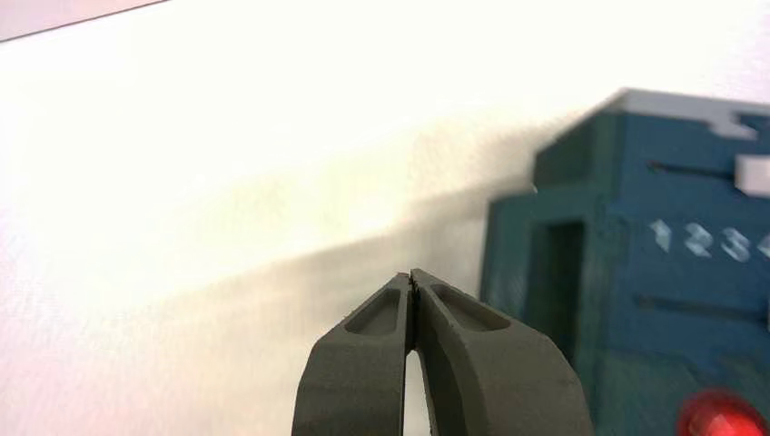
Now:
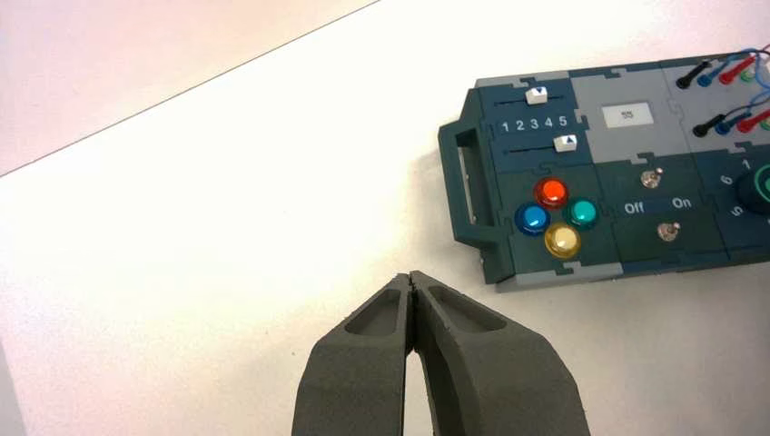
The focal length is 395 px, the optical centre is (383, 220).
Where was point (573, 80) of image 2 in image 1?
out of view
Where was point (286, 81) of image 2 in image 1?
[477, 16]
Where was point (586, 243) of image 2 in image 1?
out of view
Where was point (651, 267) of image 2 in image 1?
out of view
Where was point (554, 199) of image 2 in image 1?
out of view
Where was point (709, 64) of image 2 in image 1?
out of view
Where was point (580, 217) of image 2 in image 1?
out of view
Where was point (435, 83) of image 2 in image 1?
[768, 92]
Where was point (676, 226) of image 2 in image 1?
out of view
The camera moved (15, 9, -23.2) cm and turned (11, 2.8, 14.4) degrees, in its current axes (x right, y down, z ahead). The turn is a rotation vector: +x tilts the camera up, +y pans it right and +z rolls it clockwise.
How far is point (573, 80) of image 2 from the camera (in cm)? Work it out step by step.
Same point in image 1: out of view, so can't triangulate
Depth ≈ 41.6 cm
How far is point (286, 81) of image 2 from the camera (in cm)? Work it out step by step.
Same point in image 1: (477, 16)
Lens distortion: small
With the camera's turn undone = (477, 16) rotated by (-11, -2.8, -14.4) degrees = (411, 92)
Parallax in x = 411 − 286 = 125 px
Pixels from centre = 411 − 383 = 28 px
Depth = (focal length × move right − pixels from centre × move ahead) ÷ parallax = (395 × 15 − 28 × (-23.2)) ÷ 125 = (5925 − (-649.6)) ÷ 125 = 6574.6 ÷ 125 = 52.6 cm
